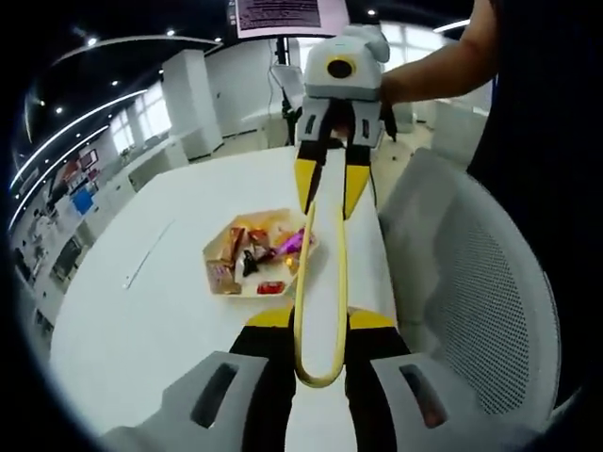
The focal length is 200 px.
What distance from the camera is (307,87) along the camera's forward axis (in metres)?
0.175

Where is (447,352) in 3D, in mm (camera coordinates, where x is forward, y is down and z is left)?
(154, 148, -150)

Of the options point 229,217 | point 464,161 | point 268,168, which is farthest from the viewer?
point 464,161

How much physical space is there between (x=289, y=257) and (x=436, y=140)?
131.4 centimetres

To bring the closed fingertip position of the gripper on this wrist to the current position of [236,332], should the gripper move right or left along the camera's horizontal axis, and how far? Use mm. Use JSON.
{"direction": "left", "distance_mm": 112}

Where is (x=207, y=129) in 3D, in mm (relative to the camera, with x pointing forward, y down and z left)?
(3478, -2023, 2327)

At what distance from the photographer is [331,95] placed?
18.2cm

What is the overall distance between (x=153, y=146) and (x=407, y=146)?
498.7 cm

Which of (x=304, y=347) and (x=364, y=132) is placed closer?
(x=364, y=132)

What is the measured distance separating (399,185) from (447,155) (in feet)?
3.708

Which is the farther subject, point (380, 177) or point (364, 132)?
point (380, 177)

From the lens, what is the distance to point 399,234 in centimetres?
34.2

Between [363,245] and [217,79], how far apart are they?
17.061ft

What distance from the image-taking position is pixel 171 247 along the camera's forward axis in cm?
40.2

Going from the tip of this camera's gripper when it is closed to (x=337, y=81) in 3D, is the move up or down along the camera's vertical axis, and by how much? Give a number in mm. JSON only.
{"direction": "up", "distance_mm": 191}

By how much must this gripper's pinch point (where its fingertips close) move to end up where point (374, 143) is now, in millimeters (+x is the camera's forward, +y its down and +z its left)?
(47, -126, -58)

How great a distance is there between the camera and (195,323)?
250mm

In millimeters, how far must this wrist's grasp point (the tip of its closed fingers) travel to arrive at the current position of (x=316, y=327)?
148

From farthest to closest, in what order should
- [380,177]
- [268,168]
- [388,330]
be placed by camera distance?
[380,177]
[268,168]
[388,330]

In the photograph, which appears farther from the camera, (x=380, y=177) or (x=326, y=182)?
(x=380, y=177)

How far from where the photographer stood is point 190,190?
63.2cm

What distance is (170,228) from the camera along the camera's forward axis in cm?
46.6

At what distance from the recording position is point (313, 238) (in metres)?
0.338

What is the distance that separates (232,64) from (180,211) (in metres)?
4.721

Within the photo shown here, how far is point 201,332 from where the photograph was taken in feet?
0.780

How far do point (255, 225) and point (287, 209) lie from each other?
7.4 cm

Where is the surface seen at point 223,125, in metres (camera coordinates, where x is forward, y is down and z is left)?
(4.144, -2.435, 2.295)
